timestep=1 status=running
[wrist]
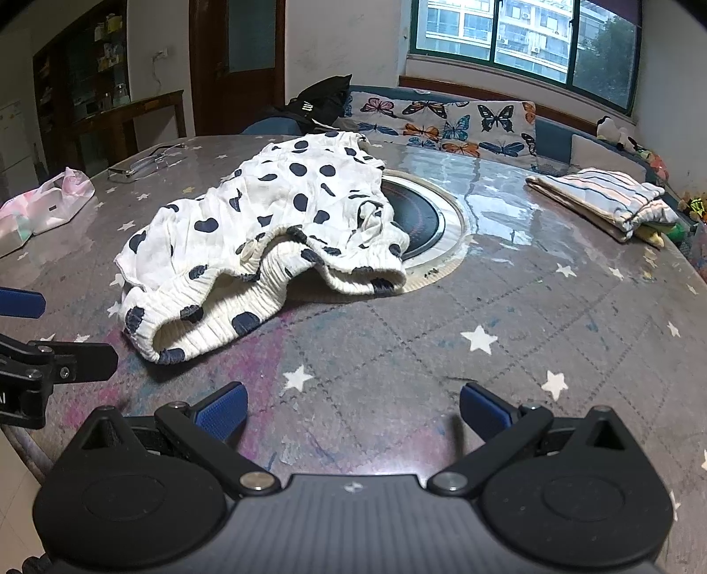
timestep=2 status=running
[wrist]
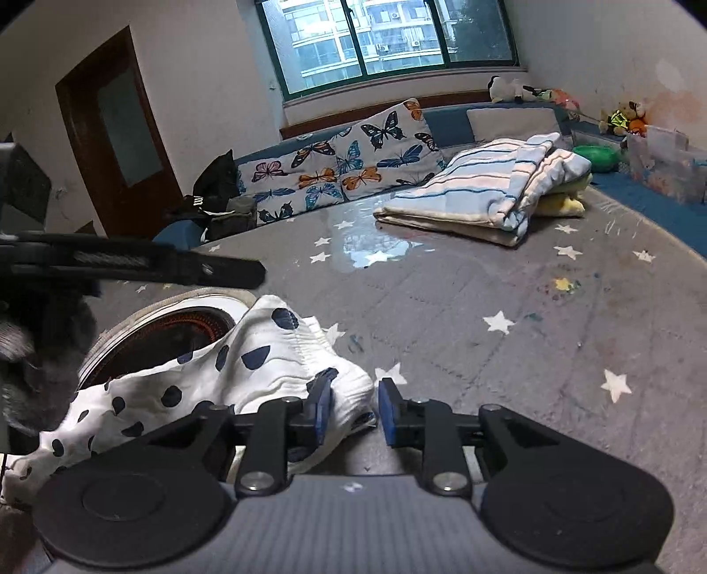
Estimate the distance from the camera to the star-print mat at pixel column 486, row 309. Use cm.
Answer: 22.8
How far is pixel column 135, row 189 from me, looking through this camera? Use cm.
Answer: 211.6
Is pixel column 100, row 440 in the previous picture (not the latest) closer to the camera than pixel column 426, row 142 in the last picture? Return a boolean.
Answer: True
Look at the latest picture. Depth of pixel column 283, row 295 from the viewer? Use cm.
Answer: 31.9
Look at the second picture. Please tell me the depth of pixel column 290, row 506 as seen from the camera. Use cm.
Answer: 5.0
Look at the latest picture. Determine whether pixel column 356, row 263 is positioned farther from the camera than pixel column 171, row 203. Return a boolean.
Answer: False
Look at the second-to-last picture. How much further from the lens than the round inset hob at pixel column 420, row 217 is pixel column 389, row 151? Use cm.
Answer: 20.1
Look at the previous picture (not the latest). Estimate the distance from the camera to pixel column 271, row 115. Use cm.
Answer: 146.4
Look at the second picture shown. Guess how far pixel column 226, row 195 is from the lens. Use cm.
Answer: 165.6
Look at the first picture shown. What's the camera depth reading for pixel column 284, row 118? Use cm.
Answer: 138.9
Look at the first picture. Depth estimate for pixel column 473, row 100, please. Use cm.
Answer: 151.1
